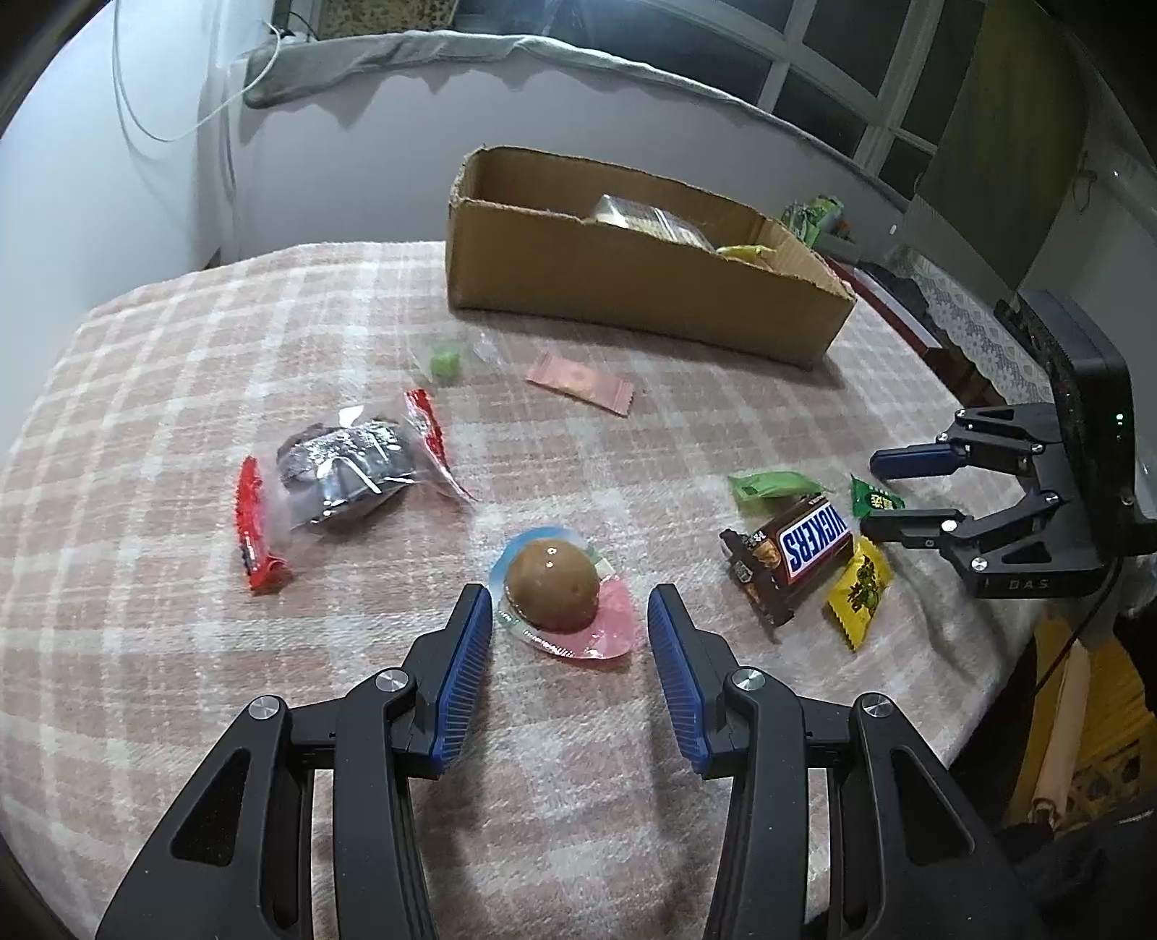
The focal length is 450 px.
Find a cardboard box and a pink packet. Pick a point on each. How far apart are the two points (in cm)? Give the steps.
Cardboard box: at (524, 249), depth: about 19.9 cm
Pink packet: at (556, 373), depth: about 20.4 cm
Gap across the image: about 6.6 cm
Depth gap = 20.4 - 19.9 = 0.5 cm
Total distance = sqrt(gap across the image^2 + depth gap^2) = sqrt(6.6^2 + 0.5^2) = 6.6 cm
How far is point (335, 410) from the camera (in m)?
0.167
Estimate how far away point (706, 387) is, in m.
0.232
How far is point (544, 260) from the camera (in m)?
0.205
